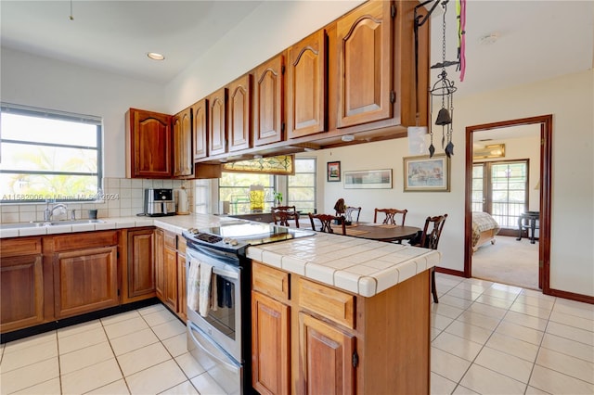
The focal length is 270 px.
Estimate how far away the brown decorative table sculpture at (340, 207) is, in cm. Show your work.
Edge pixels: (340, 198), (340, 216)
Actual span: about 23.4 cm
Span in the image = 216 - 198 = 18 px
Depth = focal length * actual span / span in the image = 270 * 23.4 / 18 = 351.0 cm
